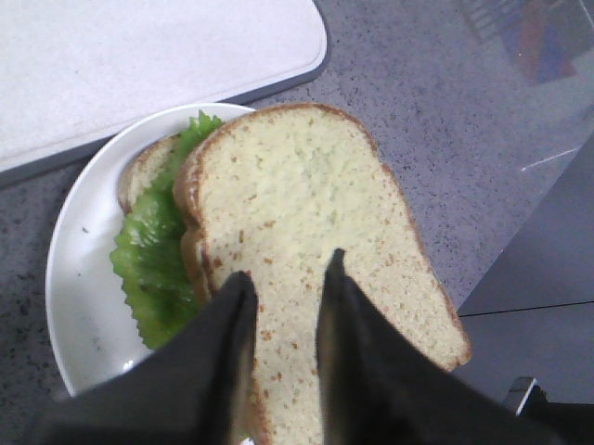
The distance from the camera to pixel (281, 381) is 17.4 cm.
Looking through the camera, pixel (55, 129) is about 20.1 cm away.
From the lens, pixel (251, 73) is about 28.0 cm away.
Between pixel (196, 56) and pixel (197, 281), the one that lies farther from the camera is pixel (196, 56).
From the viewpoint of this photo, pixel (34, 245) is 18.9 cm away.
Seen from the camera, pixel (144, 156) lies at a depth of 20.6 cm.
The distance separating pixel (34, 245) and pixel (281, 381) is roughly 11.5 cm.
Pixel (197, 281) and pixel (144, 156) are 6.8 cm apart.
